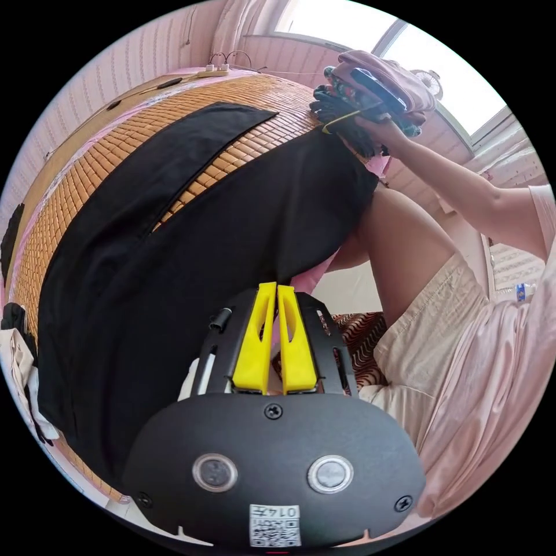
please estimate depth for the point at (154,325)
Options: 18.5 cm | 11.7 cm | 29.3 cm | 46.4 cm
18.5 cm
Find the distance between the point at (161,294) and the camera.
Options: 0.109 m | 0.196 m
0.196 m
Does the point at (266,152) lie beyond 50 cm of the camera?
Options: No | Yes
No
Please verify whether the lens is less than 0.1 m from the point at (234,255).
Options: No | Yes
No
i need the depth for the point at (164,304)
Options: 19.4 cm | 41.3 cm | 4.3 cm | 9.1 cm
19.4 cm
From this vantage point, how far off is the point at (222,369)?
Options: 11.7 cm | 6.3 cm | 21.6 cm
6.3 cm
